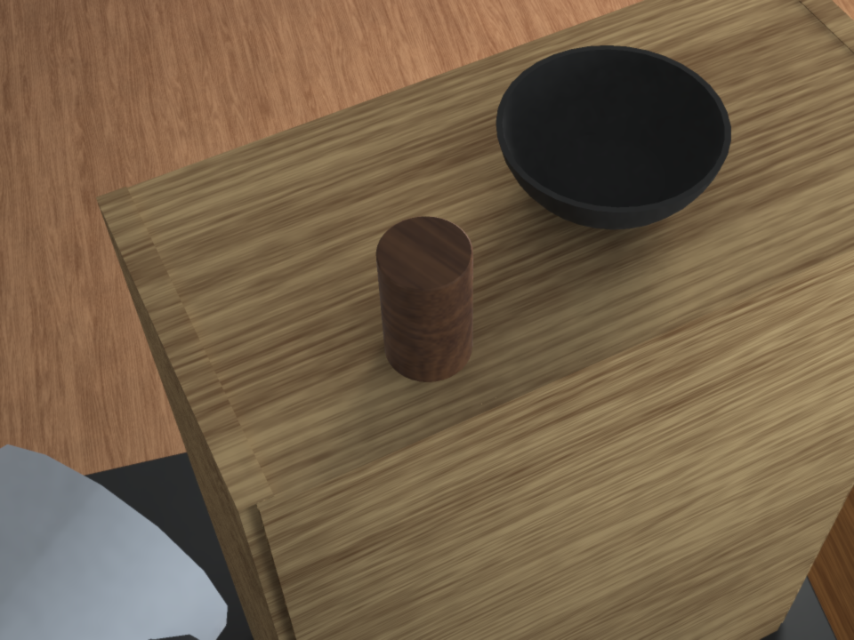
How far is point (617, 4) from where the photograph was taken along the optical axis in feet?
8.115

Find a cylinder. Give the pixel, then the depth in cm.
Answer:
(426, 297), 48.8 cm

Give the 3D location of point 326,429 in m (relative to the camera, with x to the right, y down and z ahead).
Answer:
(-0.042, 0.046, 0.524)

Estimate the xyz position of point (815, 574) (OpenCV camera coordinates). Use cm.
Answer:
(46.0, 30.2, 148.2)

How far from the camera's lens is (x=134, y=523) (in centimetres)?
36.7

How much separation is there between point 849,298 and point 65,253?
1730 millimetres

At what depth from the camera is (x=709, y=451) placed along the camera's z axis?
675 mm

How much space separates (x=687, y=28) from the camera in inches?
26.22

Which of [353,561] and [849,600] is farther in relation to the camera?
[849,600]

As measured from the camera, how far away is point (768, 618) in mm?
993

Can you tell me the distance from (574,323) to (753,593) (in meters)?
0.454

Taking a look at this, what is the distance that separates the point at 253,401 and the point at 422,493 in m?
0.086

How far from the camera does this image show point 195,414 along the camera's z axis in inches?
20.85

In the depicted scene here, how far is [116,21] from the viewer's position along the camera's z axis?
97.67 inches

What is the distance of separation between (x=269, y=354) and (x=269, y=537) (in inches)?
3.15

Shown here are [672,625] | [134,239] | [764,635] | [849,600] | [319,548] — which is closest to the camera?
[319,548]

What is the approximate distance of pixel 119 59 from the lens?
7.927 feet
